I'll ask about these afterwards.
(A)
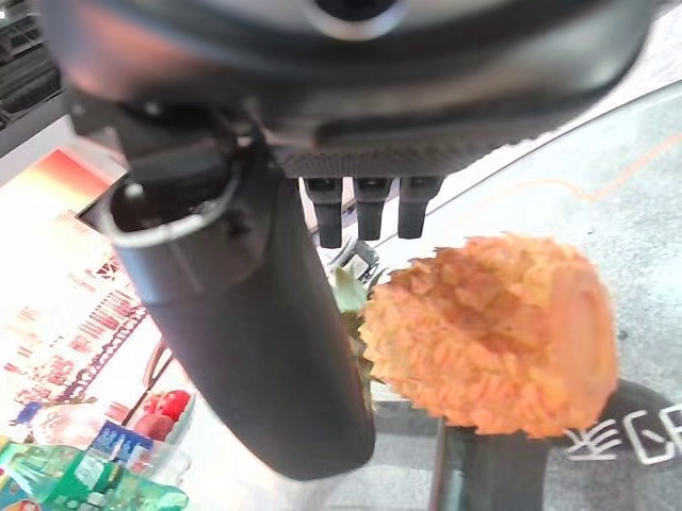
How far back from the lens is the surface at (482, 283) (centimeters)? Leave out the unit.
12.3
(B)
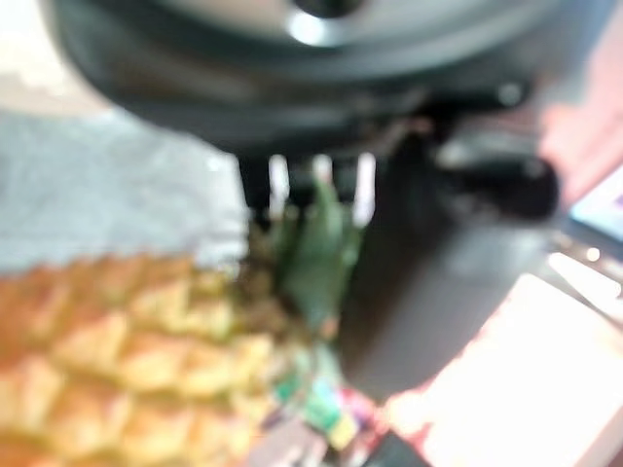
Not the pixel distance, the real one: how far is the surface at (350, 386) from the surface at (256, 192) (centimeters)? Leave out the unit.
10.3
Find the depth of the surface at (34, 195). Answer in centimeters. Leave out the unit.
42.8
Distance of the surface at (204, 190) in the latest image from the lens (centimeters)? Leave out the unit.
62.0
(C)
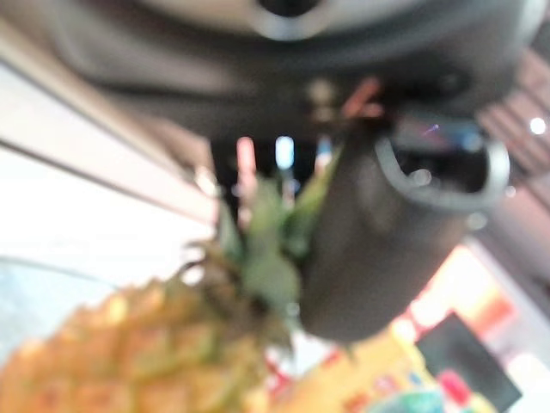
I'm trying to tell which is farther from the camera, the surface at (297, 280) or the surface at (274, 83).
surface at (297, 280)
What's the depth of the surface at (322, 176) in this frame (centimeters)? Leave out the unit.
11.7
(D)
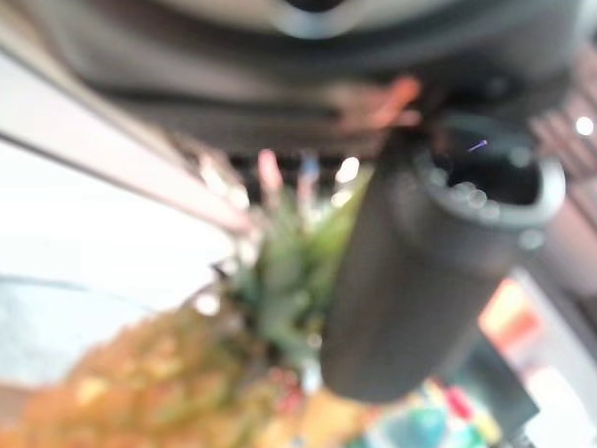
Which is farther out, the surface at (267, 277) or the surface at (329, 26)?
surface at (267, 277)
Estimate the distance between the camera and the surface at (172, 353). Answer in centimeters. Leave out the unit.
10.5
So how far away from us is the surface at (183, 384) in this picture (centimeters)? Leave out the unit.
9.8
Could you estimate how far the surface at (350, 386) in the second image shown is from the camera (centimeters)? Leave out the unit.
9.1
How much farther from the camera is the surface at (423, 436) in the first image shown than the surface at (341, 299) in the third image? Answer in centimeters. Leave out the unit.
14.4
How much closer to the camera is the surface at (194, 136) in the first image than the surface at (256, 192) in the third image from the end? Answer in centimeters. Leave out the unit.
10.4
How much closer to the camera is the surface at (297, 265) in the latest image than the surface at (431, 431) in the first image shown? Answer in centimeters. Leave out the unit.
9.6
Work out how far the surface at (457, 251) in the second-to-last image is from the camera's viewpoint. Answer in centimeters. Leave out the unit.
5.1
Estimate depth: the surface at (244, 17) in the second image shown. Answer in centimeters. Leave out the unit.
3.7
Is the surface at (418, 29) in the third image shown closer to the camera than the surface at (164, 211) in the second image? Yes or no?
Yes.
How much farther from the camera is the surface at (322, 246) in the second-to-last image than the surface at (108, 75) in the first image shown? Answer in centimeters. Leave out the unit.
2.2
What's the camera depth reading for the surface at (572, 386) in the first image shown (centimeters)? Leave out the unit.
11.2
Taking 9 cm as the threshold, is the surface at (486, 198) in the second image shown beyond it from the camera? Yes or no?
No.
